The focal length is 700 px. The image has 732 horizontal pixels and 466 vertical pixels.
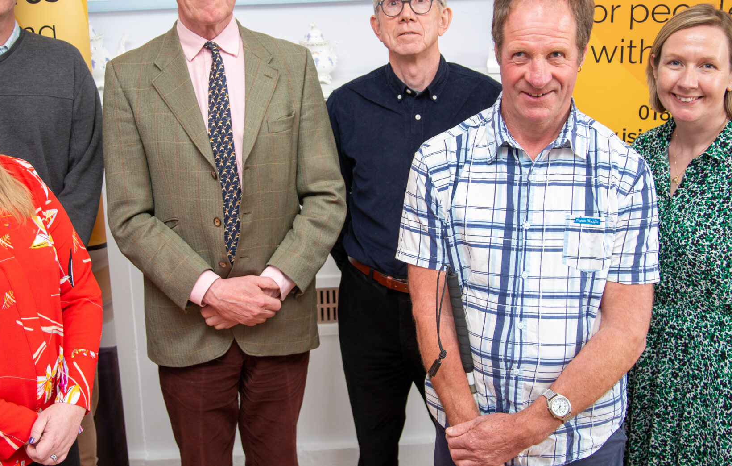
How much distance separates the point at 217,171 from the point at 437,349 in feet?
2.36

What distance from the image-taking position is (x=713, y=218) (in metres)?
1.65

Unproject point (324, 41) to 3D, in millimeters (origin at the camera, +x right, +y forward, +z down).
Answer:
(-161, 2675, -735)

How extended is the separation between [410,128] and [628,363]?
91cm

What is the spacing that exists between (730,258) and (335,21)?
1.71 metres

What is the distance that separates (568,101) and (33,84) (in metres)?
1.44

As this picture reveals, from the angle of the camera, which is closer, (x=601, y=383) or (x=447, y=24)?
(x=601, y=383)

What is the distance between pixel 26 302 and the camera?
1429 mm

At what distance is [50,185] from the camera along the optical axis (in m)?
1.98

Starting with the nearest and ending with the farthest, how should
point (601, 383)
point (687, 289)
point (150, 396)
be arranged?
point (601, 383) → point (687, 289) → point (150, 396)

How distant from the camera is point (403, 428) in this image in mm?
2653

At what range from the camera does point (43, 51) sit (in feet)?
6.43

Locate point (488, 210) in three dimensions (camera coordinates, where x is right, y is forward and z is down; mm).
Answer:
(241, 1420, -46)

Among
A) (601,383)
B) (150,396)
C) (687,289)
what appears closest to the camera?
(601,383)

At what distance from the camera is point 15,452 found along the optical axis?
1.44 m

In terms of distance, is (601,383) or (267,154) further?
(267,154)

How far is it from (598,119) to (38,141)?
5.79 ft

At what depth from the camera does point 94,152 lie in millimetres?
2037

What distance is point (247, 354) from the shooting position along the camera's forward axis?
6.19ft

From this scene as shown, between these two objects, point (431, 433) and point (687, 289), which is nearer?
point (687, 289)

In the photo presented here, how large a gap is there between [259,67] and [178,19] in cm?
25

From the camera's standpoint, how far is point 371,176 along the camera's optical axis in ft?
6.75

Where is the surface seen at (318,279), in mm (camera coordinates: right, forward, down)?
(-197, 2848, 186)
